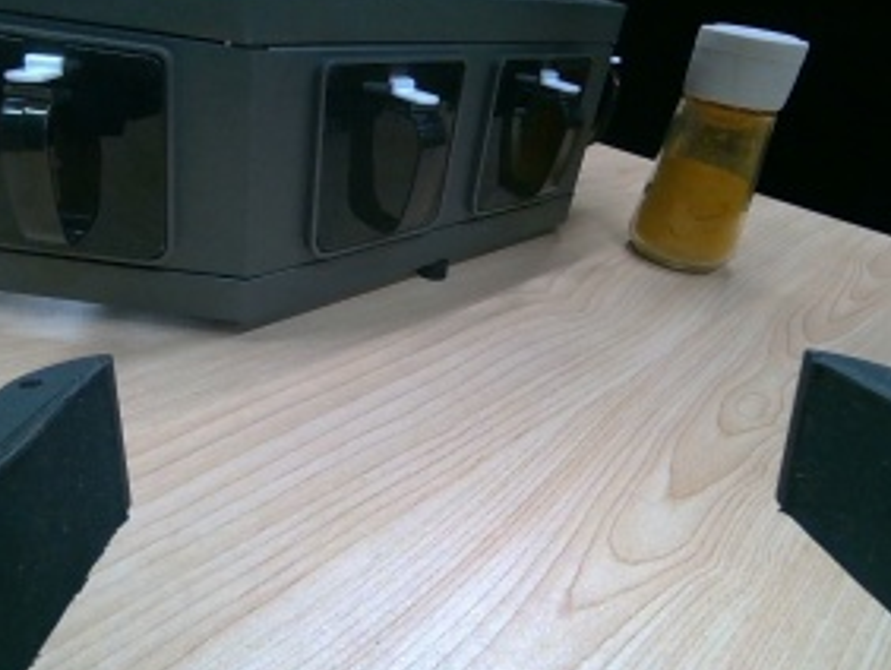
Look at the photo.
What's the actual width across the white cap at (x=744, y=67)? My estimate is 5 cm.
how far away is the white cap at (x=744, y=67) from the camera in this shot Somewhere near 37 cm.
